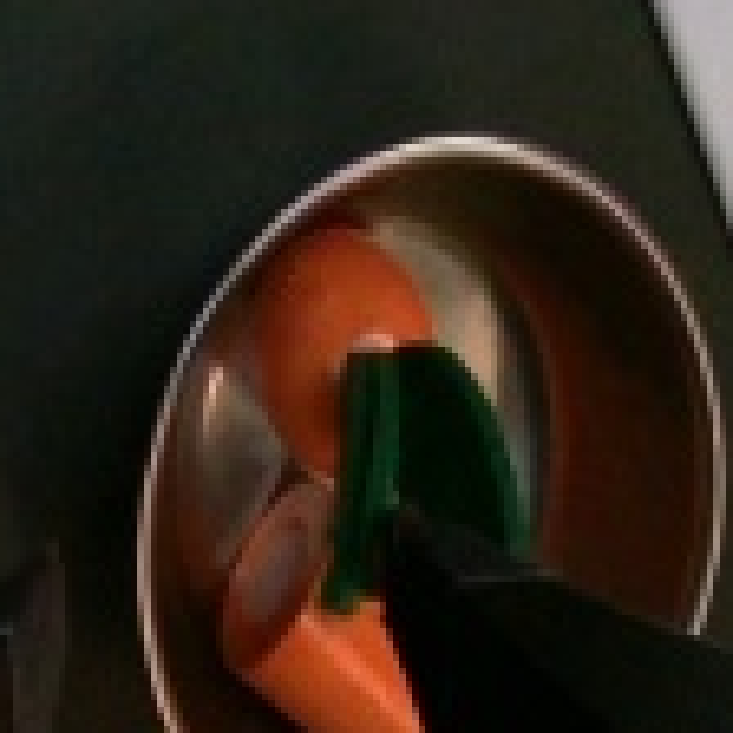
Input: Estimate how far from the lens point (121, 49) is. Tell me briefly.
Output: 0.220 meters.
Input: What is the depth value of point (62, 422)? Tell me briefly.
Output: 0.227 meters or so.
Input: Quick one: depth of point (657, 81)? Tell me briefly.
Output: It's about 0.261 meters away.
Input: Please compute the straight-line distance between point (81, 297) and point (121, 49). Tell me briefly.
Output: My estimate is 0.042 meters.
